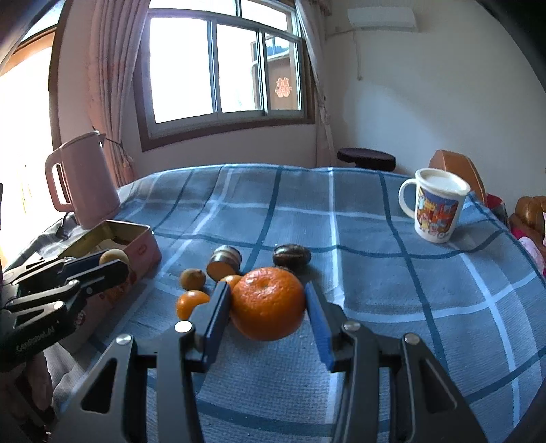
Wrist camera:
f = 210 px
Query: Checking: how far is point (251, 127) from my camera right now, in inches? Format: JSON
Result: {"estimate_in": 61.8}
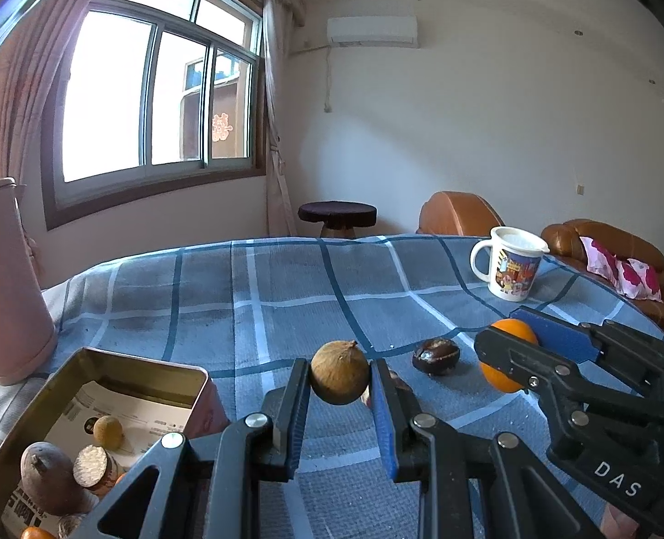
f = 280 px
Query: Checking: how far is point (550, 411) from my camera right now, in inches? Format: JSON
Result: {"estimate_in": 2.7}
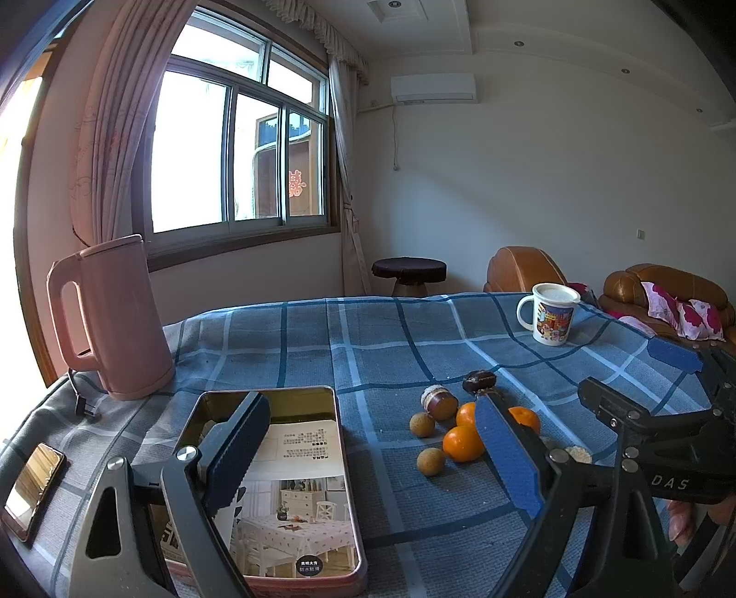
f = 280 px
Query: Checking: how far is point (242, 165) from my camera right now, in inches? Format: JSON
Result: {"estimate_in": 55.9}
